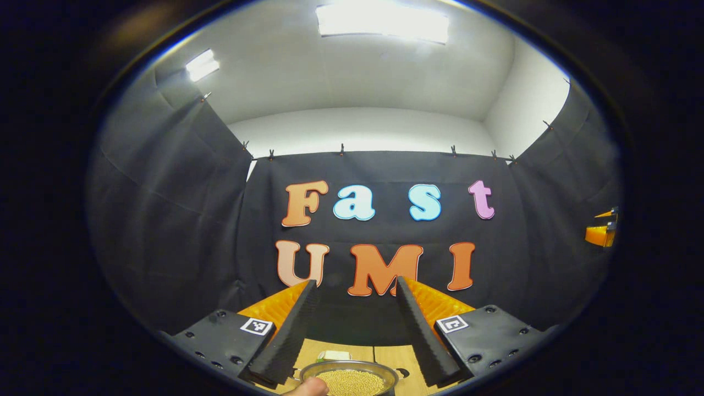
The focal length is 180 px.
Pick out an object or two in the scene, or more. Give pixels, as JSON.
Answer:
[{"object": "round metal pot", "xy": [350, 379]}]

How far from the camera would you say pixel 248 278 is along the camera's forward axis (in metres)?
0.587

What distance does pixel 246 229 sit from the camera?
25.21 inches

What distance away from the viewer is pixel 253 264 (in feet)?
1.993
